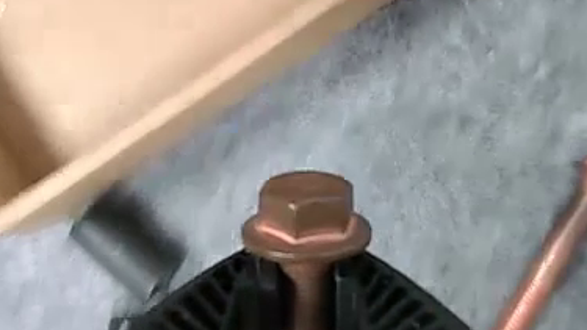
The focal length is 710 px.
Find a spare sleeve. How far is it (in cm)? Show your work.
Location: (124, 243)
Opposite edges: (105, 269), (151, 224)
Apparent span = √((151 − 105)² + (269 − 224)²) = 64 px
Physical span ≈ 2.2 cm
Distance = focal length × physical span / apparent span = 710 × 2.2 / 64 = 24.4 cm
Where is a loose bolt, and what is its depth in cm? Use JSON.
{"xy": [558, 246], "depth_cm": 23.3}
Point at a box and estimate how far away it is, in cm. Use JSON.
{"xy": [219, 77], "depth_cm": 21.4}
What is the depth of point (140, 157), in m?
0.237
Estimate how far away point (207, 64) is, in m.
0.254
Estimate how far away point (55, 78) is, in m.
0.260
